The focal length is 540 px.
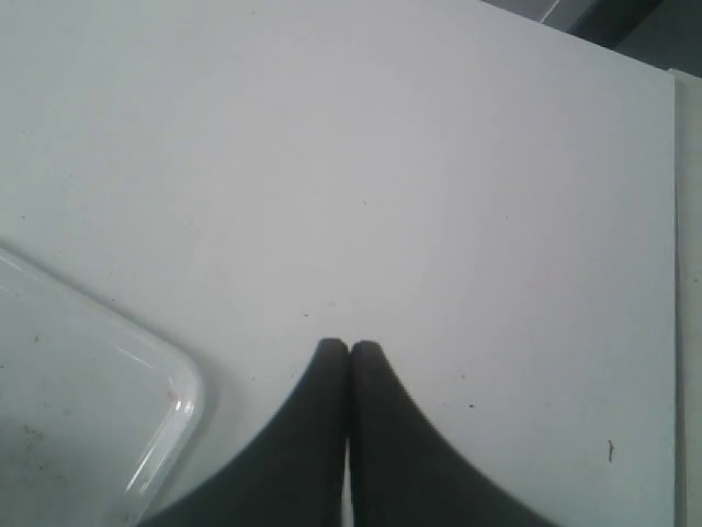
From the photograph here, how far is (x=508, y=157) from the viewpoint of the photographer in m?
0.444

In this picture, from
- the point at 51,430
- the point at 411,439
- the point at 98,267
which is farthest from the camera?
the point at 98,267

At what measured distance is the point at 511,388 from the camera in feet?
1.238

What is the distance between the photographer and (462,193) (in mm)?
423

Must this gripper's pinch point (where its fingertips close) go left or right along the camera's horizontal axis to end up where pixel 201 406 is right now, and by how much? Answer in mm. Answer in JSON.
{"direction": "left", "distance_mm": 89}

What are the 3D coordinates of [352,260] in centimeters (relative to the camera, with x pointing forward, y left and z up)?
(38.4, -0.2, -1.4)

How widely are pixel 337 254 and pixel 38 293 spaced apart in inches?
7.42

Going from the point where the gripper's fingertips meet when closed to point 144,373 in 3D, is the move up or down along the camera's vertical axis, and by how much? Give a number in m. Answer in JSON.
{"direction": "down", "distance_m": 0.049}

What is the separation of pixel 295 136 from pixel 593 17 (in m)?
0.745

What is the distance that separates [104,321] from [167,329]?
0.120 ft

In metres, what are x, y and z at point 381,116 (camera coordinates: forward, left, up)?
(0.432, -0.025, 0.099)

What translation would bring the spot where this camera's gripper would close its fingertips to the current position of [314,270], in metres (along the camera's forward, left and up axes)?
(0.256, 0.024, 0.011)

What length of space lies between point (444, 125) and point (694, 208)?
0.763 feet

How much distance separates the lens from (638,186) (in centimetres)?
46.3

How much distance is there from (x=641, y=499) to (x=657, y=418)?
0.189 ft

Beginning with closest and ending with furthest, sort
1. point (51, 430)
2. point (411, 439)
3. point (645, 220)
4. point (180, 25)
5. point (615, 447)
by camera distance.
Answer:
point (411, 439), point (51, 430), point (615, 447), point (180, 25), point (645, 220)

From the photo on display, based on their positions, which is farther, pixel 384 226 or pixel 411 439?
pixel 384 226

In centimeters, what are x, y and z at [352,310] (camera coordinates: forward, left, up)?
(37.2, -0.2, -4.8)

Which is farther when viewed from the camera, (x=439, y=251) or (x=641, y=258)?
(x=641, y=258)

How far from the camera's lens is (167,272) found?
0.354 metres

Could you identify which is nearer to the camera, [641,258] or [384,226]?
[384,226]

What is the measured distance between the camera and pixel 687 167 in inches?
19.16

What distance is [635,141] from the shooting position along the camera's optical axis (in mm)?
479

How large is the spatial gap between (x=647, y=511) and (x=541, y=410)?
0.096m

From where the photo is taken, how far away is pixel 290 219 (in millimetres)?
385

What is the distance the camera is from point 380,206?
0.404 m

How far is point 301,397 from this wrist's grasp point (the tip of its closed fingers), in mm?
31
